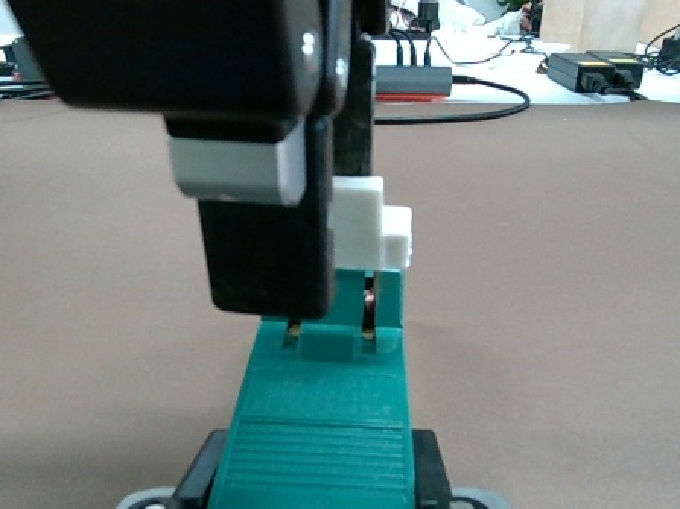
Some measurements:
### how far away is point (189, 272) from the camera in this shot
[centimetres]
27.9

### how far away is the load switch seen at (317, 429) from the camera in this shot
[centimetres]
13.7

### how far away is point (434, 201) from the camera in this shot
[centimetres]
35.2

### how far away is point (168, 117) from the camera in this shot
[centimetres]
9.6

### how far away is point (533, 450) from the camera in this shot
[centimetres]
17.1

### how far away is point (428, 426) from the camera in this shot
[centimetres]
18.2

